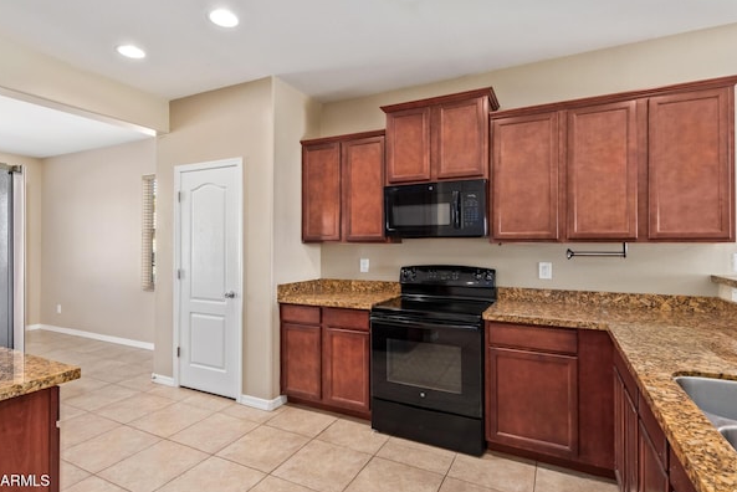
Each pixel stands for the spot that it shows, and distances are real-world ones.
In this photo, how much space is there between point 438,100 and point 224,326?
2.53 metres

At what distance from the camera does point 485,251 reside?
125 inches

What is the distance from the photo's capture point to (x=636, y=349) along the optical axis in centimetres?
173

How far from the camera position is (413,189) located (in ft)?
9.88

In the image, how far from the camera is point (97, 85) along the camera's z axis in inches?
123

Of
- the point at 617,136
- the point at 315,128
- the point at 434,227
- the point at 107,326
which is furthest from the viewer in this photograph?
the point at 107,326

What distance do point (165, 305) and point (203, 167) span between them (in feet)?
4.45

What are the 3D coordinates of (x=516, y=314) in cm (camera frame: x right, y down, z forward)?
(90, 42, 248)

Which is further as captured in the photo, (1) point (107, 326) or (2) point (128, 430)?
(1) point (107, 326)

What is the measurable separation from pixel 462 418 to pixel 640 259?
157 cm

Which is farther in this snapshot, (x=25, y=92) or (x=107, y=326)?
(x=107, y=326)

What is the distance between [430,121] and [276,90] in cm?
130

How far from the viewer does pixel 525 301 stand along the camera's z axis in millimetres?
2993

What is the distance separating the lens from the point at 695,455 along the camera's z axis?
0.92 metres

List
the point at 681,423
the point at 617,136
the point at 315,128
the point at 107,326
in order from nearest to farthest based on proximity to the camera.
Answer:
1. the point at 681,423
2. the point at 617,136
3. the point at 315,128
4. the point at 107,326

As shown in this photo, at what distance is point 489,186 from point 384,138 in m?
0.93

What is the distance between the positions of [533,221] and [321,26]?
1.85 m

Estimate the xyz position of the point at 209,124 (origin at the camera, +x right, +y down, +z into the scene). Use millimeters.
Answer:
(-1415, -1077, 3531)

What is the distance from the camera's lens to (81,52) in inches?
108

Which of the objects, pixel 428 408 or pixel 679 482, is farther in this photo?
pixel 428 408

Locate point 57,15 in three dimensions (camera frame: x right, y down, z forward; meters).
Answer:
(-1.82, -1.35, 2.29)

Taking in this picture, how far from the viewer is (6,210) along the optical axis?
1755mm

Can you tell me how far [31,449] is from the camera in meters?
1.33
